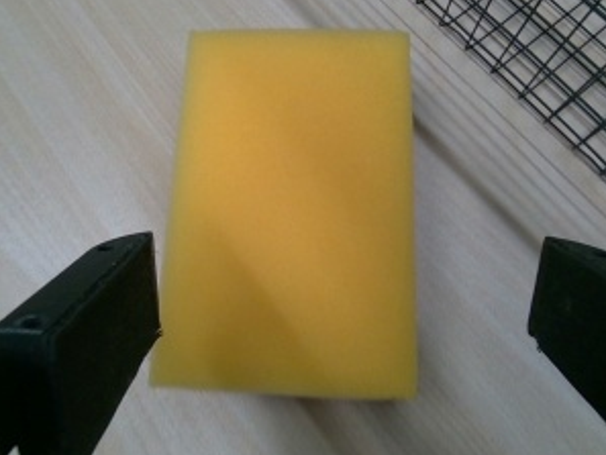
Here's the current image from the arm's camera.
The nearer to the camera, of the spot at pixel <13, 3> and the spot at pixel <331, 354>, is the spot at pixel <331, 354>.
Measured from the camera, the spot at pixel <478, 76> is seventeen centimetres away.
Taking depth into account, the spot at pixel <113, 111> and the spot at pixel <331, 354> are twelve centimetres apart.
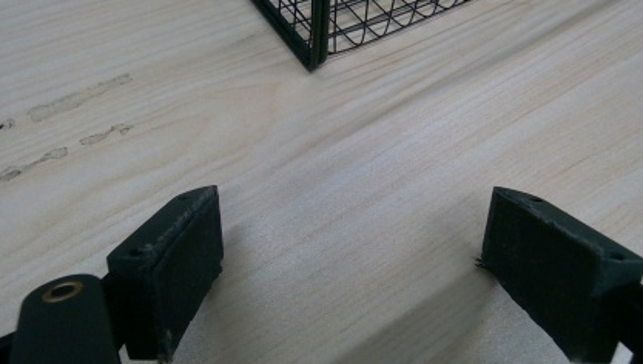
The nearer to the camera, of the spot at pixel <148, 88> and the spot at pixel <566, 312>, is the spot at pixel <566, 312>.
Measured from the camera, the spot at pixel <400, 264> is fourteen centimetres away.
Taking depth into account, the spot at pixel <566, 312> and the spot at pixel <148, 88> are twenty-one centimetres apart.
